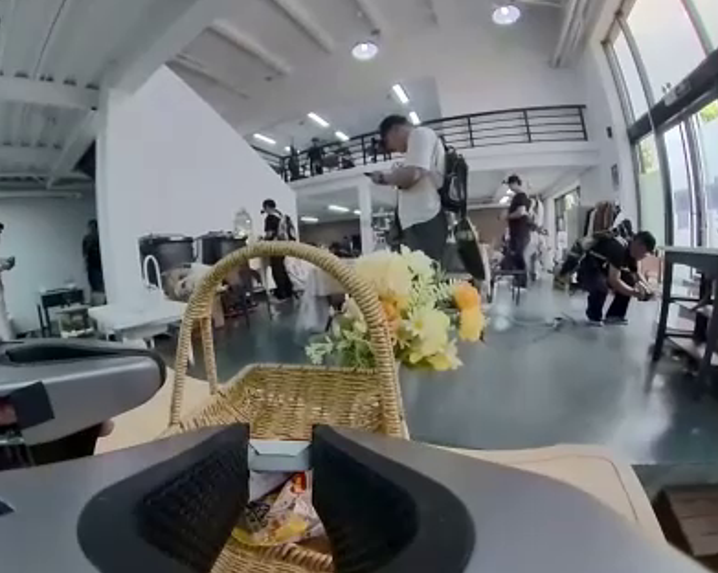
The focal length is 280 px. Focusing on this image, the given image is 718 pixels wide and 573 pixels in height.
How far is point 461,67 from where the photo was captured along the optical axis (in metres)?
4.860

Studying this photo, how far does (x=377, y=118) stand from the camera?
19.802 feet

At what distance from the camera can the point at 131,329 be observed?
114.2 centimetres

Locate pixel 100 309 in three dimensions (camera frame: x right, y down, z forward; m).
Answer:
(-1.689, 0.155, 1.328)

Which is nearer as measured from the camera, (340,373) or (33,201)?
(340,373)

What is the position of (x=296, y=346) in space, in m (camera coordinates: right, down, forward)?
(-0.493, 0.488, 2.181)

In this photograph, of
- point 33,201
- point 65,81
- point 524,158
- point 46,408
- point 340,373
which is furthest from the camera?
point 524,158

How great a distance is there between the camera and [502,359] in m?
1.936

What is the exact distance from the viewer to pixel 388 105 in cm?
584.8

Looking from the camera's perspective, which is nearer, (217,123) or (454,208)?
(454,208)

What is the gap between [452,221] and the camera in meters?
1.724

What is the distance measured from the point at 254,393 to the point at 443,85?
6733 mm

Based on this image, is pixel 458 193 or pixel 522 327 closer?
pixel 458 193

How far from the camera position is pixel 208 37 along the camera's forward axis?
12.174ft

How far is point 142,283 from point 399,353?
8.061 feet

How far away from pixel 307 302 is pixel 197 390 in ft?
4.338

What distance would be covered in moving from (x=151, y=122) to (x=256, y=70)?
4.404 metres

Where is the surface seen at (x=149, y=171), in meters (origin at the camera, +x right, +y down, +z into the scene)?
(-2.056, -1.211, 2.176)

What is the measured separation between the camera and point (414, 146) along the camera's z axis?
1.549 meters

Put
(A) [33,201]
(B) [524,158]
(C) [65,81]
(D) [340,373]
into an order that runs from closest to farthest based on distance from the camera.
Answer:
1. (D) [340,373]
2. (C) [65,81]
3. (A) [33,201]
4. (B) [524,158]

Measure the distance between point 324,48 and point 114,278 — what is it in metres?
6.480

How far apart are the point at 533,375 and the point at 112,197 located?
10.826ft

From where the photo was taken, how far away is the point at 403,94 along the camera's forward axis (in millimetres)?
5709
